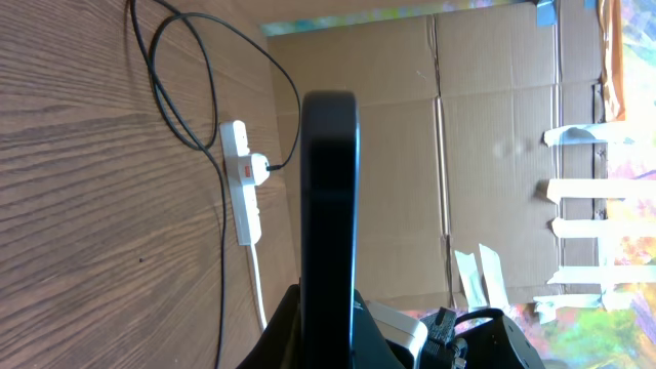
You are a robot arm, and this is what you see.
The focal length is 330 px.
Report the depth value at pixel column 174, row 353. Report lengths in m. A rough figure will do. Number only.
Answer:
0.35
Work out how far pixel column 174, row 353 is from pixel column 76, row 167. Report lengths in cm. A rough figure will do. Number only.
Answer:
22
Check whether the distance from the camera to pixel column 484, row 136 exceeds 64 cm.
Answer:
yes
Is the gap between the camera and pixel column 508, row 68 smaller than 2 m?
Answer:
yes
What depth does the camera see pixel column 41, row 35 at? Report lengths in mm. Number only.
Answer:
236
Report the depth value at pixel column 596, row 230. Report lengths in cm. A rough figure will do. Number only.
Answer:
91
